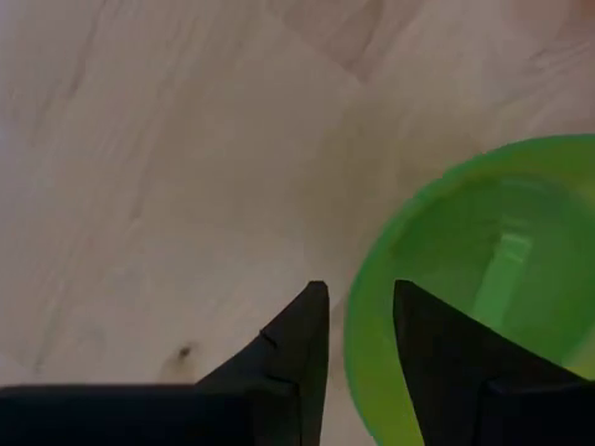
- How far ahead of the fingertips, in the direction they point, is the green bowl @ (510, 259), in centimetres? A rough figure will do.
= 4
